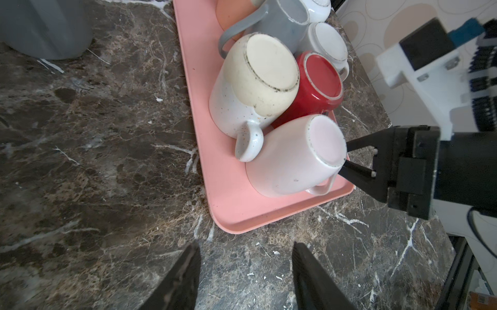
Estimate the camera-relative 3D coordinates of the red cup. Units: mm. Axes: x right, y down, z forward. [90, -69, 213]
